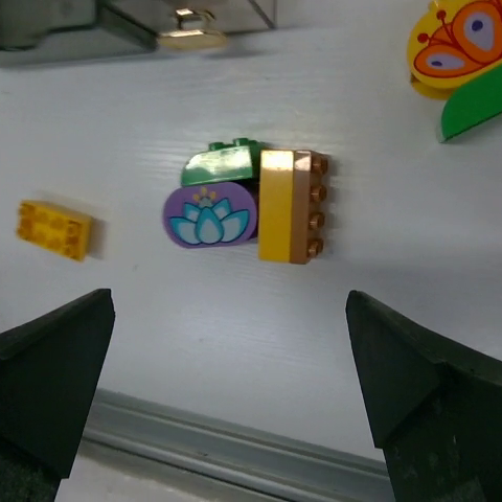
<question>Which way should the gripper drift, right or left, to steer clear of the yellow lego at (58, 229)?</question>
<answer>right</answer>
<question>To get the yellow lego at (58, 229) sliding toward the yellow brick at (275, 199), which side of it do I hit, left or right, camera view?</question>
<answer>left</answer>
